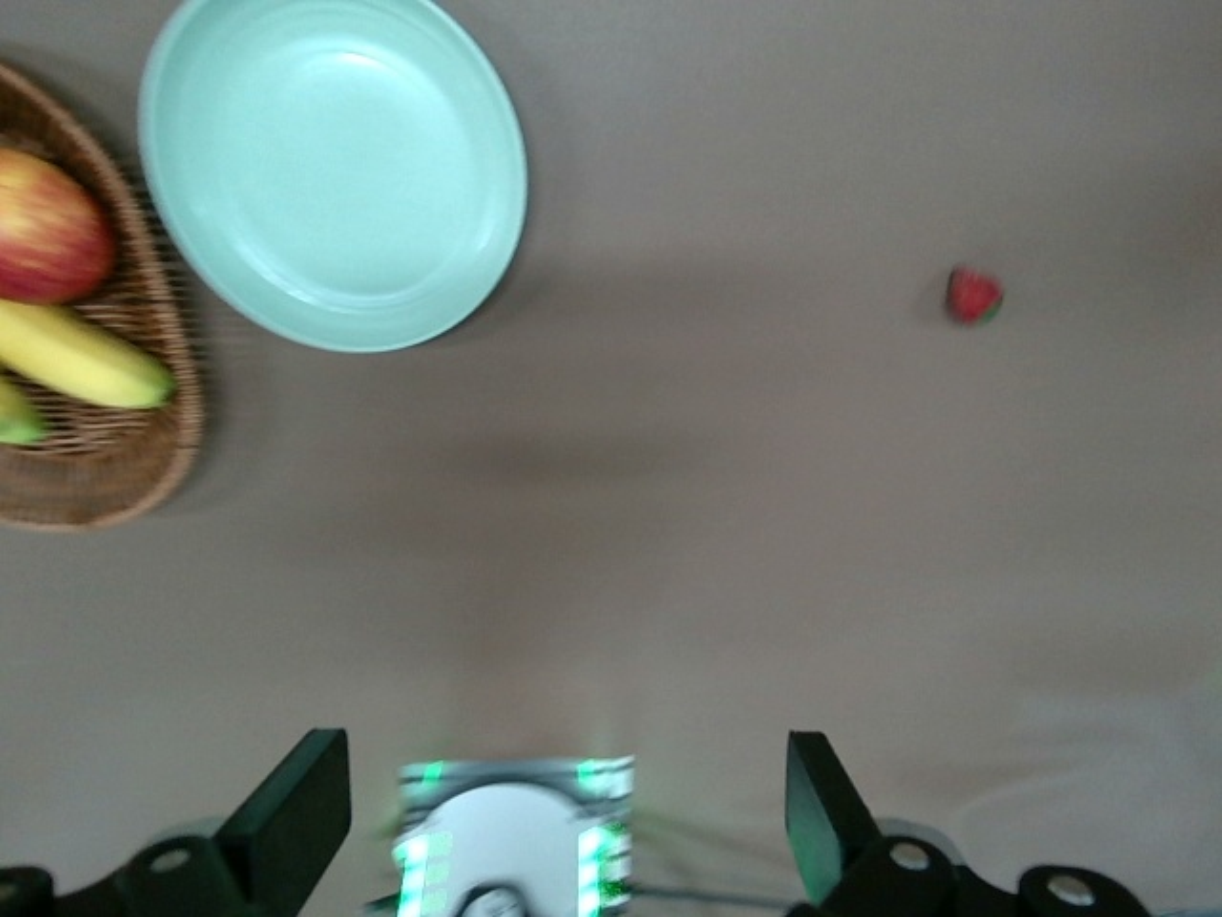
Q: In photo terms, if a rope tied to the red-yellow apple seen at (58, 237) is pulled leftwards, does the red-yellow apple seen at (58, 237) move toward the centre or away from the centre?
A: Away from the centre.
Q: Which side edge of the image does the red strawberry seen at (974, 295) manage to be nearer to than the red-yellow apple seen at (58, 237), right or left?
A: Right.
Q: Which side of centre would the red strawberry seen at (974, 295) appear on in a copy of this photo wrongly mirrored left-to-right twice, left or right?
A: Right.
